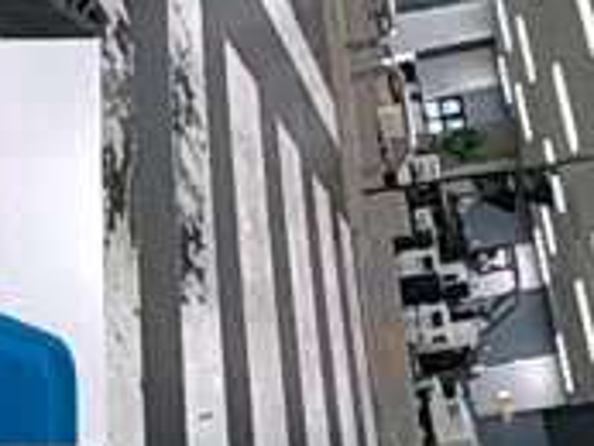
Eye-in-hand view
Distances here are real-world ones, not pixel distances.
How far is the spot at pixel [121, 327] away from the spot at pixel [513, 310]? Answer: It's about 6.46 meters.
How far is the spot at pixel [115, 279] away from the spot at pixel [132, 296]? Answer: It's about 0.12 meters.
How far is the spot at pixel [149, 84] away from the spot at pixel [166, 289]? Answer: It's about 0.79 meters.
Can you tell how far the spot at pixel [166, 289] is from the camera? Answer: Close to 2.70 meters.
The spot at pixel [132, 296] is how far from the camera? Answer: Somewhere near 2.44 meters.
